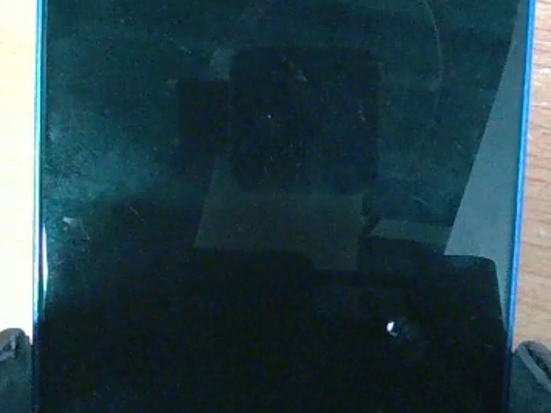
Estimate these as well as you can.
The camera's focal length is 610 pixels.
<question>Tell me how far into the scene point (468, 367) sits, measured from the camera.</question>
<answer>0.092 m</answer>
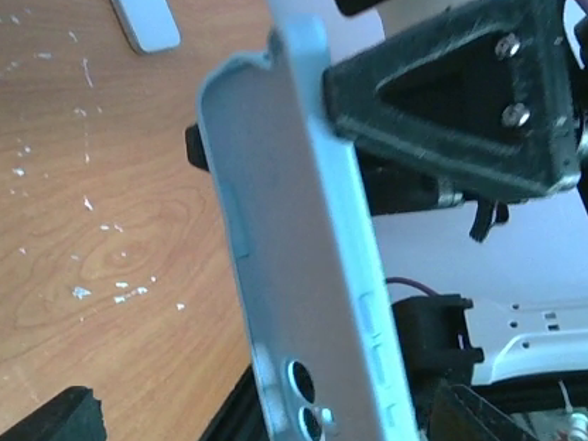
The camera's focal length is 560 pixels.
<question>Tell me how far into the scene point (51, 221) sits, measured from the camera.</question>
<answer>0.286 m</answer>
